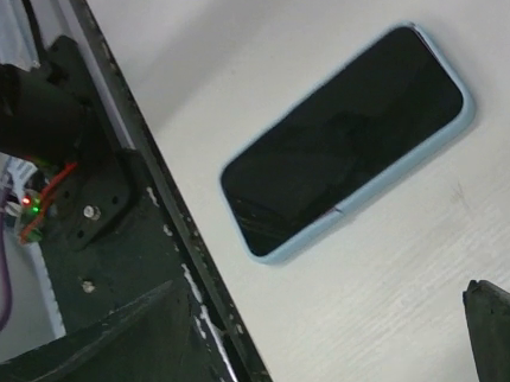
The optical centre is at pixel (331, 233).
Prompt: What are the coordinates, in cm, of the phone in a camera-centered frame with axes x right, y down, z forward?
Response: (2.8, -6.4, 27.4)

